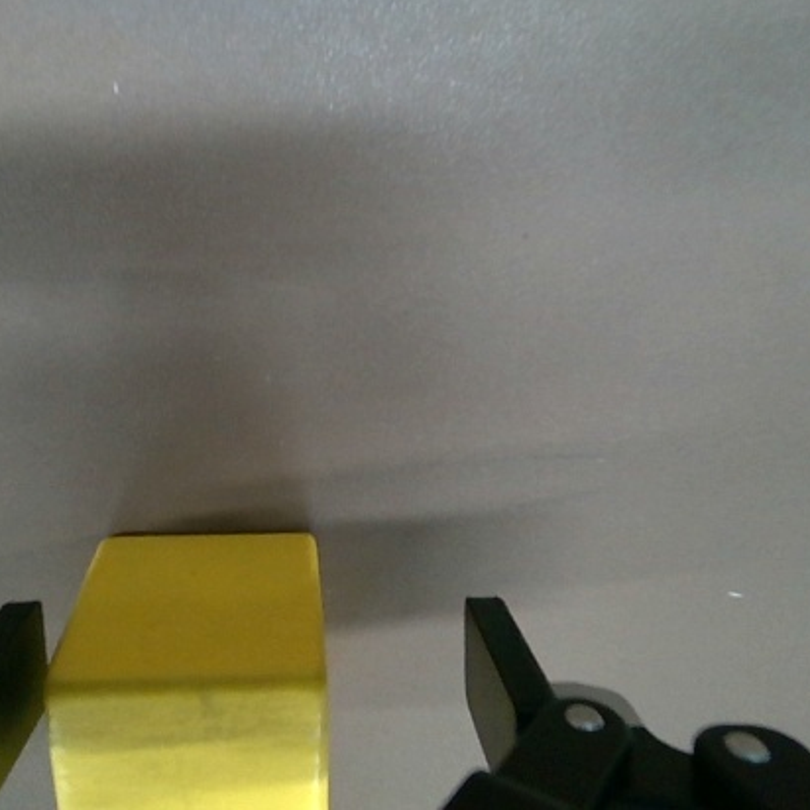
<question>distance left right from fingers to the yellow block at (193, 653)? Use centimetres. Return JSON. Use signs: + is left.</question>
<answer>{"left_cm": 0.9}</answer>
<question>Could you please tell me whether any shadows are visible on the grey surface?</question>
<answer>Yes, there are soft shadows on the grey surface.</answer>
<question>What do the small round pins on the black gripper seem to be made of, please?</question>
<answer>They seem to be made of metal.</answer>
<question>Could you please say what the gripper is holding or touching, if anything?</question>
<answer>It seems to be touching a yellow block with its left finger.</answer>
